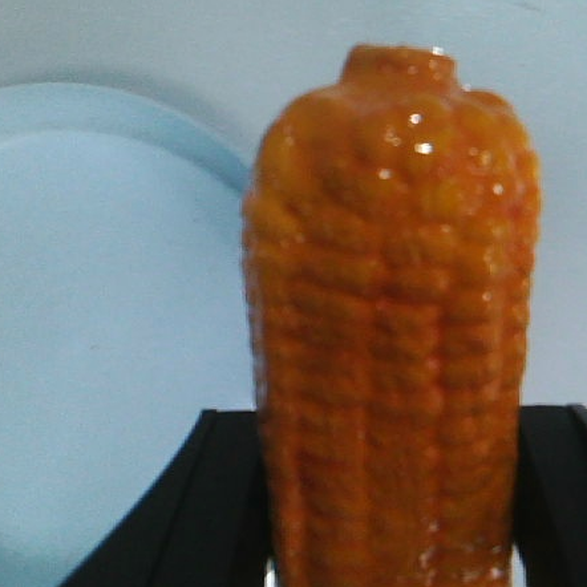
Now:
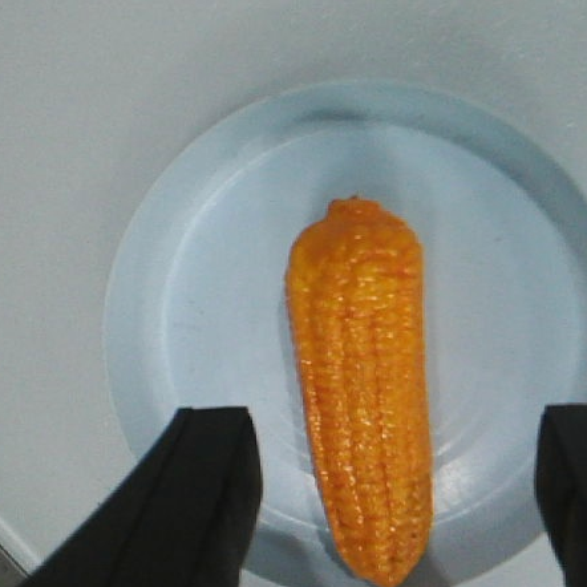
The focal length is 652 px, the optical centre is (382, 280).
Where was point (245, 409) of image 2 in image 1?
on the gripper
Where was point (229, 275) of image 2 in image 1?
out of view
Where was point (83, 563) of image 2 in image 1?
on the gripper
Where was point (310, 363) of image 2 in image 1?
moved
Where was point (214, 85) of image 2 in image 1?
out of view
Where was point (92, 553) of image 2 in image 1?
on the gripper
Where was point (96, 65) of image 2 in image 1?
out of view
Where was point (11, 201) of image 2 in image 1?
out of view
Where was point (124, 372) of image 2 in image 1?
out of view
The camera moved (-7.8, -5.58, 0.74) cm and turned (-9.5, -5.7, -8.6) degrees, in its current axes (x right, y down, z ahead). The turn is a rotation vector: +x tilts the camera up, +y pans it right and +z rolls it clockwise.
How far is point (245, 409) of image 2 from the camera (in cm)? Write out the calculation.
Match in image 1: it moves with the camera, so can't triangulate
Depth by eye: about 10.8 cm
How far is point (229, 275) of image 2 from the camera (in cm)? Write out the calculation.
Match in image 1: out of view, so can't triangulate
Depth by eye: about 24.5 cm
